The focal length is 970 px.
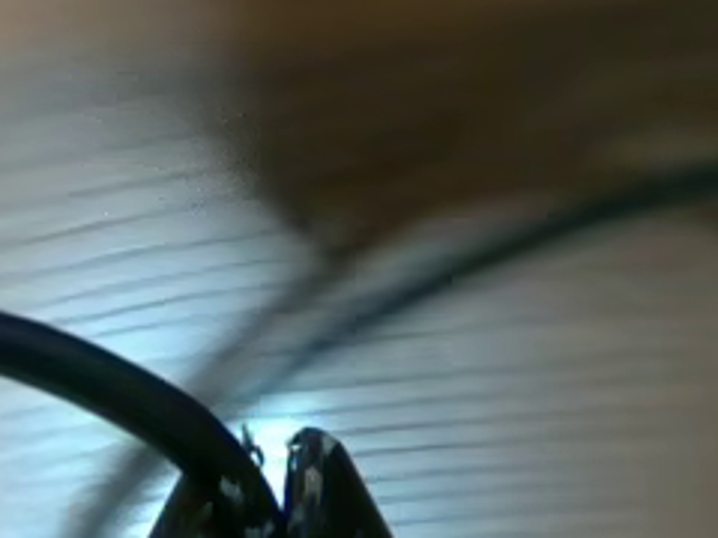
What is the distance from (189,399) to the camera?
0.461ft

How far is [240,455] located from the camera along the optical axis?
143 millimetres

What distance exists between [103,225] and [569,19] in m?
0.068

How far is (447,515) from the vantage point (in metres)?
0.147

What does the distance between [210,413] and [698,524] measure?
0.234ft

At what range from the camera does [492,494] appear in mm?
146

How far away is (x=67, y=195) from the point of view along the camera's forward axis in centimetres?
13.1

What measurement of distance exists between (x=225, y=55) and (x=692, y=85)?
2.39 inches

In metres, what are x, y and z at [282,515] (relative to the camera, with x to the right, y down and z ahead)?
(-0.007, 0.021, 0.085)

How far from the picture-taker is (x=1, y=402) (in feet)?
0.461

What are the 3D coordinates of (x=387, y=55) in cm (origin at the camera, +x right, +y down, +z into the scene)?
(0.4, -2.8, 12.7)

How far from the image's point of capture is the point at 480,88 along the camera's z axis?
0.129 metres

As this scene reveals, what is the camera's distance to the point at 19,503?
0.477ft

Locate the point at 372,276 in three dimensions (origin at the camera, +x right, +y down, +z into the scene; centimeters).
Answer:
(0.1, 0.1, 13.6)

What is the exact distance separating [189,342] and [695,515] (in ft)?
0.250

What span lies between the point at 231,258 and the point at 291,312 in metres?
0.011

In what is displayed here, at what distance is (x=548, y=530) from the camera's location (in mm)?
148

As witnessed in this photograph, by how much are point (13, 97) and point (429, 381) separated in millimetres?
70
